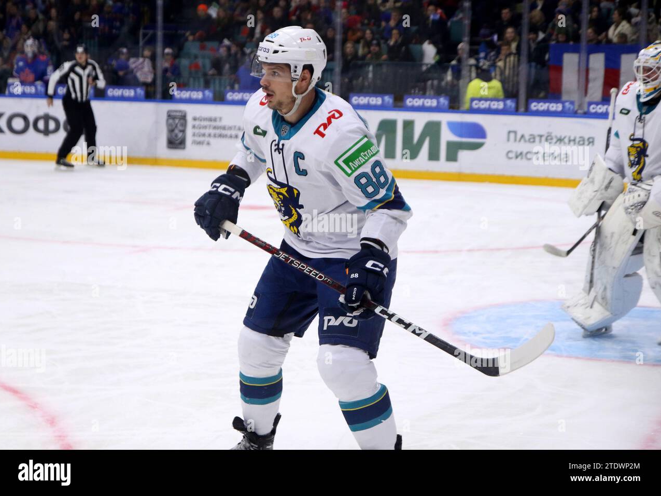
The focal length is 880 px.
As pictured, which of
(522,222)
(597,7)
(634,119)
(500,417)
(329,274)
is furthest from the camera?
(597,7)

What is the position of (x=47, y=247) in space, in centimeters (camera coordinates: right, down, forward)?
(-190, -1, 589)

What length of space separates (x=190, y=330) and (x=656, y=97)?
226cm

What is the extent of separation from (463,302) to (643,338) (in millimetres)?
949

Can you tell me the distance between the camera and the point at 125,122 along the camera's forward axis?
11.2 metres

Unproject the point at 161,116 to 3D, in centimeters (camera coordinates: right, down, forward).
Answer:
(-214, -165, 1108)

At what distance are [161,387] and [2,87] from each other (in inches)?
372

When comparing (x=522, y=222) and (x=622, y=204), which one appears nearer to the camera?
(x=622, y=204)

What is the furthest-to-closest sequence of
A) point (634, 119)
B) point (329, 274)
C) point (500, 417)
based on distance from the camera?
1. point (634, 119)
2. point (500, 417)
3. point (329, 274)

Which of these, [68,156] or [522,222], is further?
[68,156]

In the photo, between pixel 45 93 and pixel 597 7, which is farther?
pixel 45 93

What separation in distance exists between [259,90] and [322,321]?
0.71 metres

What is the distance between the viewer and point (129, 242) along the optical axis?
6084 mm

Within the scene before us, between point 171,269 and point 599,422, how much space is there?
3.00 m

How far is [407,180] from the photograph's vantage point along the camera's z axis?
10.1m

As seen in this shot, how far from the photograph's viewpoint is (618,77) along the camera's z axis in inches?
366

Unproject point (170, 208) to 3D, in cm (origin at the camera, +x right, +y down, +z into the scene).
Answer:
(-138, -34, 758)

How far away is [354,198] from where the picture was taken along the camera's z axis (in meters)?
2.35

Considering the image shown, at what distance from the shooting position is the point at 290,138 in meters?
2.40

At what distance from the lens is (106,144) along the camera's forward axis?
37.0 ft

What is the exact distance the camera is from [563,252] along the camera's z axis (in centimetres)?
424

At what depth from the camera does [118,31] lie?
441 inches
